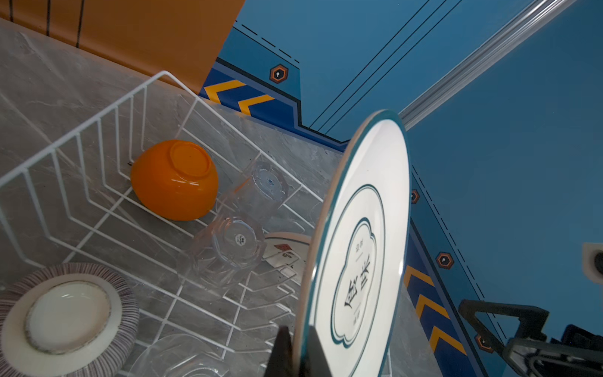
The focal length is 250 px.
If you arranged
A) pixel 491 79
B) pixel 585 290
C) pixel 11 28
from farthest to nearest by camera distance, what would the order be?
pixel 491 79 > pixel 585 290 > pixel 11 28

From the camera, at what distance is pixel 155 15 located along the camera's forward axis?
1.372 ft

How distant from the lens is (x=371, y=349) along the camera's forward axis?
18.1 cm

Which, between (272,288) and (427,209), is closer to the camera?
(272,288)

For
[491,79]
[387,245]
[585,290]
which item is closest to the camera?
[387,245]

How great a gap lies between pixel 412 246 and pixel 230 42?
0.71 meters

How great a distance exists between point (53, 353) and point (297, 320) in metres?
0.21

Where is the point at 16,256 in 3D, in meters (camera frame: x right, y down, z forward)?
(-0.280, 0.063, 0.239)

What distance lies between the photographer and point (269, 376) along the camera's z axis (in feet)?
0.22

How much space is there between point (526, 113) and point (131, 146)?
853 millimetres

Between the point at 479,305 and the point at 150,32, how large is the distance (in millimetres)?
607

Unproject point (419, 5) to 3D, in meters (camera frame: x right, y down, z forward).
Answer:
(0.250, -0.361, 0.546)

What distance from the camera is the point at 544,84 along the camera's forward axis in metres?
0.61

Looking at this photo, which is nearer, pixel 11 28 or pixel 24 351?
pixel 24 351

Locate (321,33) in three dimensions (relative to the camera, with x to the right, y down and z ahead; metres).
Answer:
(0.041, -0.301, 0.534)

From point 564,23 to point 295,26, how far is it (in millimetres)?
634

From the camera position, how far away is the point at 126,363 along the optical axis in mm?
251

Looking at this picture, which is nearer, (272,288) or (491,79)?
(272,288)

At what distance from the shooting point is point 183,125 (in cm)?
44.9

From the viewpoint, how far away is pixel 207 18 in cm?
44.5

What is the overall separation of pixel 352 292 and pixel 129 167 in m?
0.36

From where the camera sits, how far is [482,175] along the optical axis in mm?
676

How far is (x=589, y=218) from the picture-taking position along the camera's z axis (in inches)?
20.93
